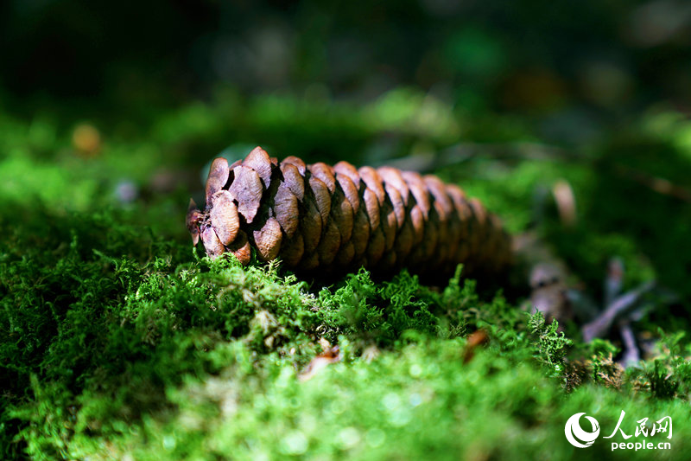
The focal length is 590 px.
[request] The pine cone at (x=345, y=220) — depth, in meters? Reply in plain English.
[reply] The estimated depth of the pine cone at (x=345, y=220) from the camera is 0.164 m.
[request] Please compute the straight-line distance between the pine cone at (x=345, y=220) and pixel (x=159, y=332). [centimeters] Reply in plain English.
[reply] A string stretched from the pine cone at (x=345, y=220) to pixel (x=159, y=332) would measure 5.7 cm.
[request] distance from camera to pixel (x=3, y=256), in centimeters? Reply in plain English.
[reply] The camera is separated from pixel (x=3, y=256) by 17.7 cm.
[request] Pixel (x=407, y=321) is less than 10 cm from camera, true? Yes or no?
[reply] No
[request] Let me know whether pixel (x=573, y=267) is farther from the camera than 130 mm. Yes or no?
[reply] Yes
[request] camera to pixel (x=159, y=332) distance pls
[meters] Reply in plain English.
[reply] Pixel (x=159, y=332) is at a depth of 0.146 m.
